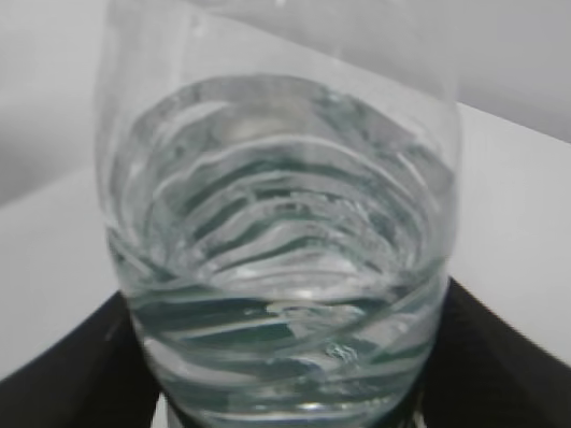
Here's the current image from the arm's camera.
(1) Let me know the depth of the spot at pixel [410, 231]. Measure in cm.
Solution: 24.1
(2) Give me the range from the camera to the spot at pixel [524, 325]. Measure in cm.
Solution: 21.1
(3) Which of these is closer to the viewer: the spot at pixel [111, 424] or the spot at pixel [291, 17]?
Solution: spot at pixel [111, 424]
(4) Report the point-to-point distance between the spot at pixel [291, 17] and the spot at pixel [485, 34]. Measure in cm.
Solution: 14.1
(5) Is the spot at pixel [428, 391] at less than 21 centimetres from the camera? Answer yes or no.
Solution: yes
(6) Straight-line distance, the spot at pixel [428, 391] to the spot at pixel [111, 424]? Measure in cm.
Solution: 6.0
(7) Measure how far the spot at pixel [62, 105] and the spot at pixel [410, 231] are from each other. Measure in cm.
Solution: 20.6
